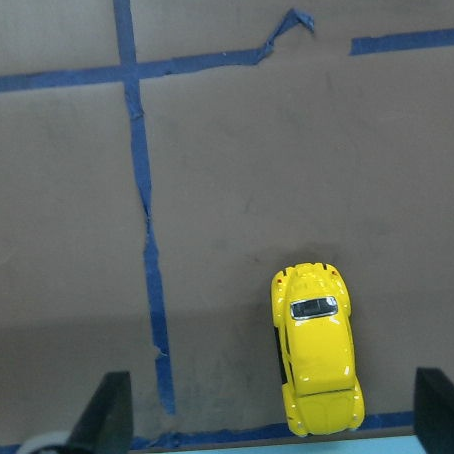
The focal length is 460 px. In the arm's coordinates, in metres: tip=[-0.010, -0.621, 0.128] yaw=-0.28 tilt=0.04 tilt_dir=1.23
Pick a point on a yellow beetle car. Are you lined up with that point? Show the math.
Yellow beetle car: pixel (310, 298)
Going straight down, the gripper lands at: (255, 294)
Offset right in the picture ≈ 0.030 m
Offset up in the picture ≈ 0.004 m
Picture right, in the arm's axes = (cos(yaw), sin(yaw)) = (cos(-0.28), sin(-0.28)) = (0.961, -0.276)
Picture up, in the arm's axes = (-sin(yaw), cos(yaw)) = (0.276, 0.961)
Move = offset right · picture right + offset up · picture up = 0.030 · (0.961, -0.276) + 0.004 · (0.276, 0.961) = (0.030, -0.004) m
Target = tip + move = (-0.010, -0.621) + (0.030, -0.004) = (0.020, -0.625) m
Distance to move = √(0.030² + (-0.004)²) = 0.030 m
Lined up (within 0.02 m)? 0.030 ≥ 0.02, so no
